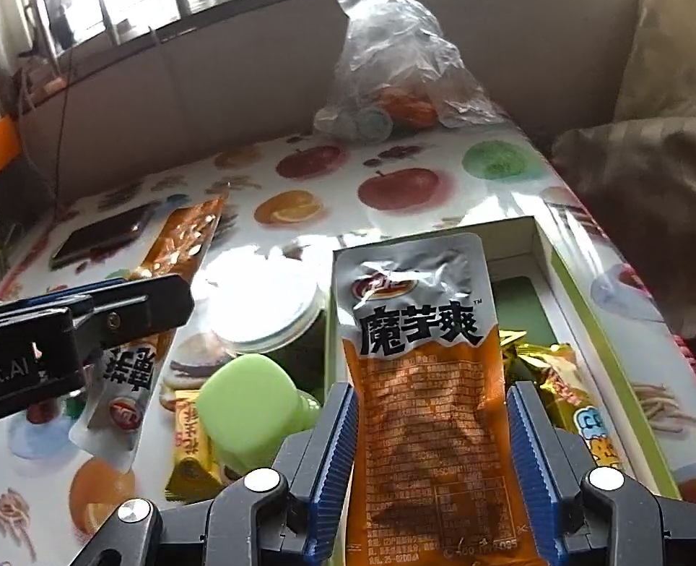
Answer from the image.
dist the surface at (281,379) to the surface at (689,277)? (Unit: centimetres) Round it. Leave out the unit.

54

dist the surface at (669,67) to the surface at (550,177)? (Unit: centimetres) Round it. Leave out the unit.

37

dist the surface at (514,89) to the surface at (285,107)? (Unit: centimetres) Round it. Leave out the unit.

35

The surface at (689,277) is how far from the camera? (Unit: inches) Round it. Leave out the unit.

18

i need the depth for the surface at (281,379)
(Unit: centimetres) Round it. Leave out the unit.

20

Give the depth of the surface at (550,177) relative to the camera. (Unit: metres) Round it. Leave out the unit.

0.39

